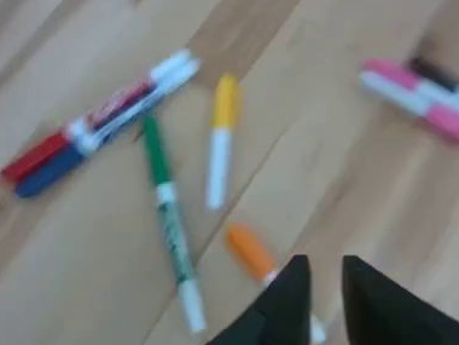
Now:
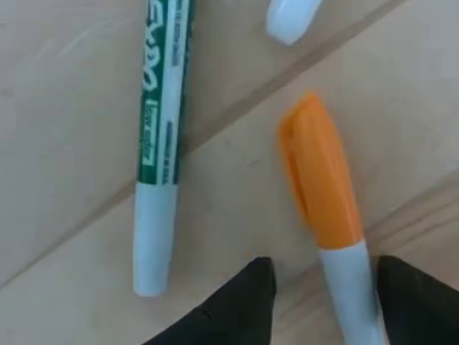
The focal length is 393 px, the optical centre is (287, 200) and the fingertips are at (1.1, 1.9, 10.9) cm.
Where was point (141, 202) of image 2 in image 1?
[184, 290]
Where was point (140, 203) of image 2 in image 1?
[184, 291]
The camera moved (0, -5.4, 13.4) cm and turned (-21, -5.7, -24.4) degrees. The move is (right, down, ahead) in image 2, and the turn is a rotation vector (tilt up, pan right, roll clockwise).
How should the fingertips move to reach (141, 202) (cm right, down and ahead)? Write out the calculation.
In image 1: (184, 290)
Lens distortion: small
With the camera's turn undone = (184, 290) rotated by (21, 5.7, 24.4) degrees = (227, 106)
Parallax in y = 106 - 202 = -96 px
Pixels from centre = 106 - 200 = -94 px
Depth = (focal length * move down - pixels from centre * move ahead) / parallax = (393 * (-5.4) - (-94) * 13.4) / (-96) = (-2122.2 - (-1259.6)) / (-96) = -862.6 / (-96) = 9.0 cm
Right of the camera = (x - centre x) * depth / focal length = (141 - 287) * 9.0 / 393 = -3.3 cm
Down from the camera = (y - centre y) * depth / focal length = (202 - 200) * 9.0 / 393 = 0.0 cm
Offset = (right, down, depth) - fingertips = (-3.3, 0.0, 9.0) - (1.1, 1.9, 10.9) = (-4.4, -1.9, -1.9) cm
If I closed now, would that point be between the fingertips? no
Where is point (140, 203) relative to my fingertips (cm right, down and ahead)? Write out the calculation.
In image 1: (184, 291)
Lens distortion: small
With the camera's turn undone = (184, 291) rotated by (21, 5.7, 24.4) degrees = (227, 107)
Parallax in y = 107 - 203 = -96 px
Pixels from centre = 107 - 200 = -93 px
Depth = (focal length * move down - pixels from centre * move ahead) / parallax = (393 * (-5.4) - (-93) * 13.4) / (-96) = (-2122.2 - (-1246.2)) / (-96) = -876 / (-96) = 9.1 cm
Right of the camera = (x - centre x) * depth / focal length = (140 - 287) * 9.1 / 393 = -3.4 cm
Down from the camera = (y - centre y) * depth / focal length = (203 - 200) * 9.1 / 393 = 0.1 cm
Offset = (right, down, depth) - fingertips = (-3.4, 0.1, 9.1) - (1.1, 1.9, 10.9) = (-4.5, -1.8, -1.8) cm
If I closed now, would that point be between the fingertips? no
